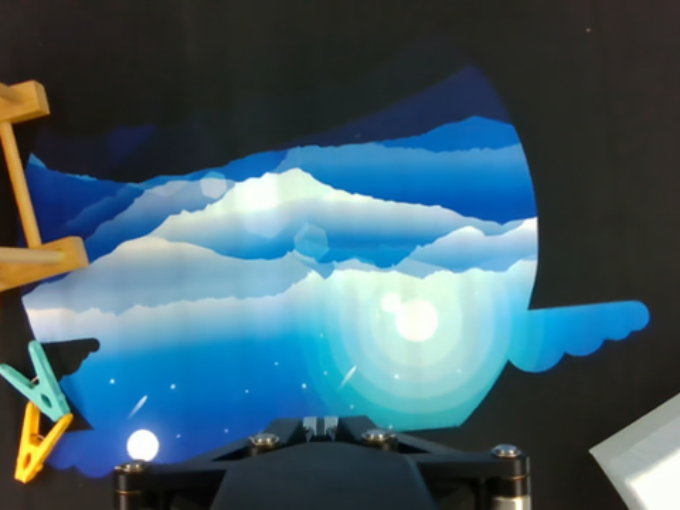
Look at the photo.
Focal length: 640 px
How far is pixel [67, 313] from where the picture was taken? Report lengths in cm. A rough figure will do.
45 centimeters

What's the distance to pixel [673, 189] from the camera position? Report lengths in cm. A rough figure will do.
44 centimeters

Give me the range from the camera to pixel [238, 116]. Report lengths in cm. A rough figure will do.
45 centimeters

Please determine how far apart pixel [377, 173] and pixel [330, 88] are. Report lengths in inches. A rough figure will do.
3 inches

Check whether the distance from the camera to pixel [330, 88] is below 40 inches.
Yes

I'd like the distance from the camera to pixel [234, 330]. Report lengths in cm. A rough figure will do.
44 centimeters

